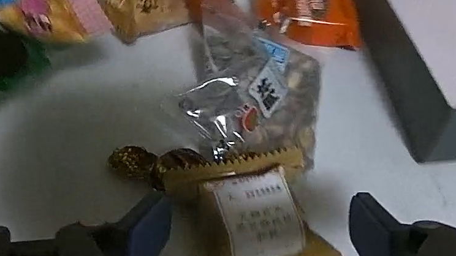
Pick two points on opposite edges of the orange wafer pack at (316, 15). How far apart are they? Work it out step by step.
Physical size ≈ 6.5 cm
Edge pixels: (255, 10), (357, 19)
Size in the image = √((357 − 255)² + (19 − 10)²) = 102 px
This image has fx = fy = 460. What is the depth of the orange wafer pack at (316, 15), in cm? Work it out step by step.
Depth = focal length × physical size ÷ size in the image = 460 × 6.5 ÷ 102 = 29.3 cm
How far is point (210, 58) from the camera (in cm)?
22.6
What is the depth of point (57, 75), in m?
0.243
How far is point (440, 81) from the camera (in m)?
0.278
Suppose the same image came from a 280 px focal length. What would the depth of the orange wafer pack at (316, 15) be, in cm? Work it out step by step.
Depth = focal length × physical size ÷ size in the image = 280 × 6.5 ÷ 102 = 17.8 cm
